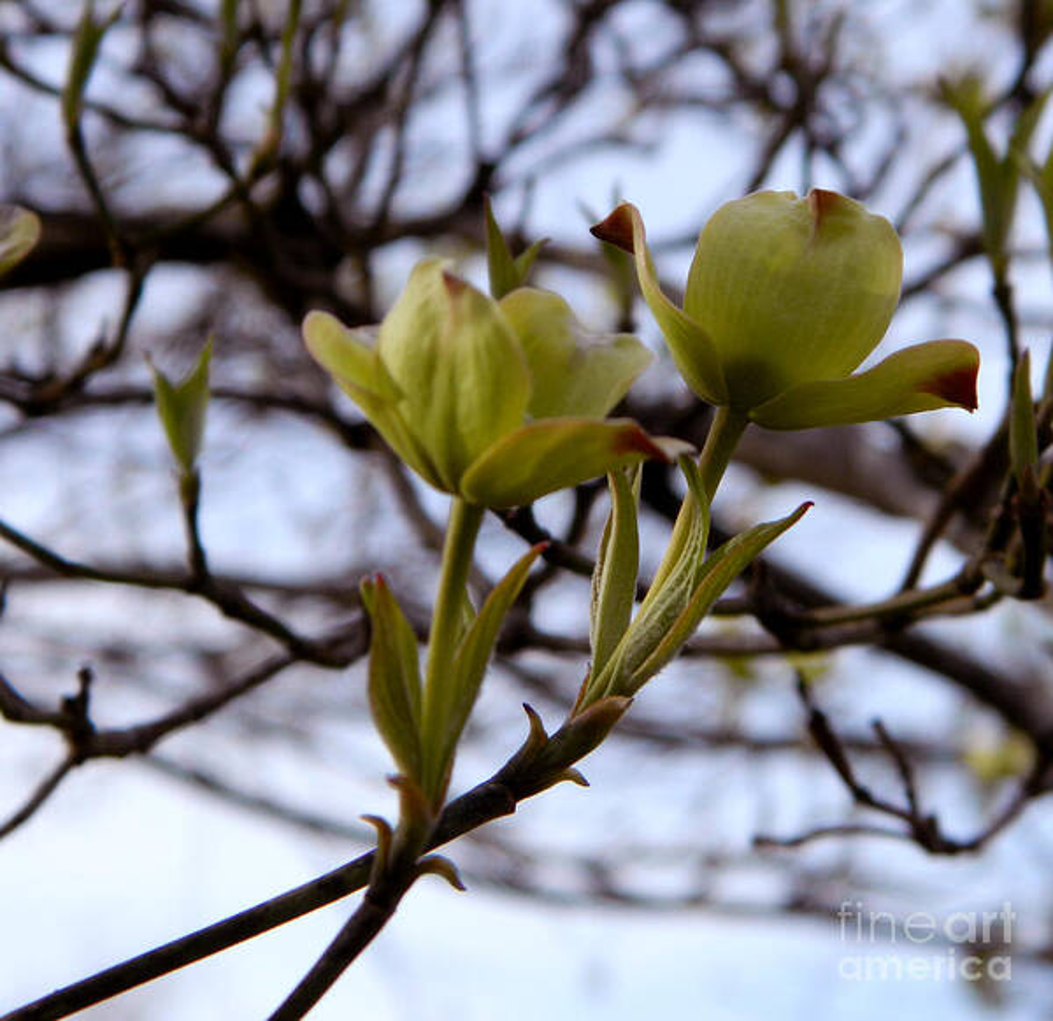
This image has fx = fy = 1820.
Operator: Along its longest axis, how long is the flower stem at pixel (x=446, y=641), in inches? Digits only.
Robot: 1.1
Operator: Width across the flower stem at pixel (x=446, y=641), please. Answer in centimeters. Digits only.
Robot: 0.3
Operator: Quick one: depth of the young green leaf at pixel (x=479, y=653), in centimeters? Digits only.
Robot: 17.0
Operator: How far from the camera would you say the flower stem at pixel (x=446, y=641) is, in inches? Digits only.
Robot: 6.7
